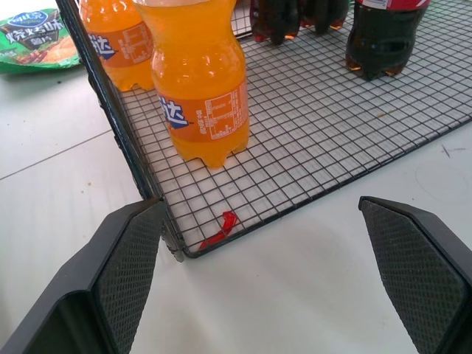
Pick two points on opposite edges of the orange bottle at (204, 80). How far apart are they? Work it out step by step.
Real size ≈ 5.9 cm
Endpoints: (155, 88), (246, 74)
Size in the image = √((246 - 155)² + (88 - 74)²) = 92 px
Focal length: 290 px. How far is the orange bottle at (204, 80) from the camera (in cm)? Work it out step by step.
Distance = focal length × real size / size in the image = 290 × 5.9 / 92 = 18.6 cm
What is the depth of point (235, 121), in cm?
20.3
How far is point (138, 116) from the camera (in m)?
0.284
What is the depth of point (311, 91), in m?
0.286
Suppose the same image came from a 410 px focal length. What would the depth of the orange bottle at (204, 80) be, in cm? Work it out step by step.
Distance = focal length × real size / size in the image = 410 × 5.9 / 92 = 26.3 cm
